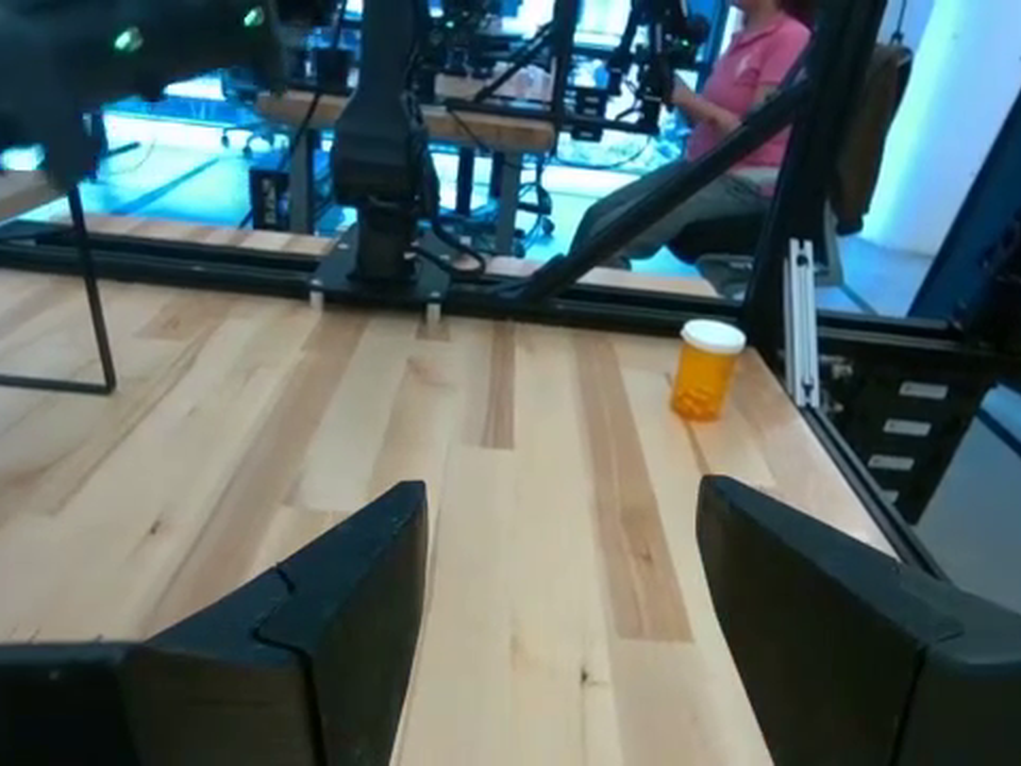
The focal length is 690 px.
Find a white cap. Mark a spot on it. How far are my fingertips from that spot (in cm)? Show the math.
Where the fingertips would meet: pixel (562, 509), depth ≈ 11.0 cm
White cap: pixel (707, 332), depth ≈ 51.4 cm
Forward = object depth - fingertip depth = 51.4 - 11.0 = 40.4 cm
Right of the fingertips ≈ 14.6 cm
Down from the fingertips ≈ -6.1 cm
Distance = √(forward² + right² + down²) = √(40.4² + 14.6² + (-6.1)²) = 43.4 cm
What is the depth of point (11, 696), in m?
0.036
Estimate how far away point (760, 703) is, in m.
0.087
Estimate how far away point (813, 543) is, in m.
0.080
